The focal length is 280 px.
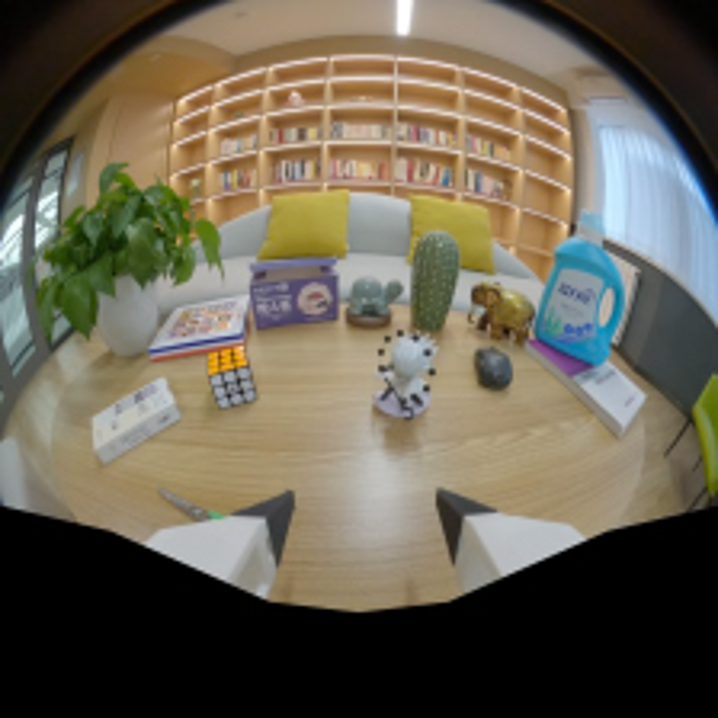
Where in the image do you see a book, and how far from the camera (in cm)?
(200, 325), 46.1 cm

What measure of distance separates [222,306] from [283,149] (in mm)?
2135

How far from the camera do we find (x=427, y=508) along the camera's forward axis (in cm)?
22.2

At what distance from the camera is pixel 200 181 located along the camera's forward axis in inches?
76.49

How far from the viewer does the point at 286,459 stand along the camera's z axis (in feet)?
0.872

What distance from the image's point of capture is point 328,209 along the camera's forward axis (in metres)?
1.154

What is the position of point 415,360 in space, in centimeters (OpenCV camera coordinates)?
(5.5, 0.0, 27.0)

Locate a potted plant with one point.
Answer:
(120, 264)

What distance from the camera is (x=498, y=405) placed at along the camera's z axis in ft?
1.104

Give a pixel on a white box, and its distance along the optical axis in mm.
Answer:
[133, 418], 252 mm

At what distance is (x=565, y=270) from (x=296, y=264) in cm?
48.3

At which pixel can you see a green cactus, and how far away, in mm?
(434, 280), 441 mm

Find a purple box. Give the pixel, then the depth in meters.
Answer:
(293, 296), 0.483 meters

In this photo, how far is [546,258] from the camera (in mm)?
2276

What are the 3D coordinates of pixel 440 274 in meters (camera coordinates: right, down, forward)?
(0.134, -0.144, 0.434)

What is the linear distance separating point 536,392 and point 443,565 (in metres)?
0.294

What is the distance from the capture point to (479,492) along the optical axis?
0.761 feet

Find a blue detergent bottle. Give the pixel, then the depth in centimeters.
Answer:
(581,296), 35.3 centimeters

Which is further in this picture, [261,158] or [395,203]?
[261,158]

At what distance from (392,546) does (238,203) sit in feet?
9.596

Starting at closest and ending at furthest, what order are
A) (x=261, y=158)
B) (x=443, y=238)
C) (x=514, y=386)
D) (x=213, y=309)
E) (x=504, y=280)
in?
(x=514, y=386) → (x=443, y=238) → (x=213, y=309) → (x=504, y=280) → (x=261, y=158)

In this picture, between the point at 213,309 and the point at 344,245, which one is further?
the point at 344,245

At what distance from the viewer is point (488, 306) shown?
1.561ft
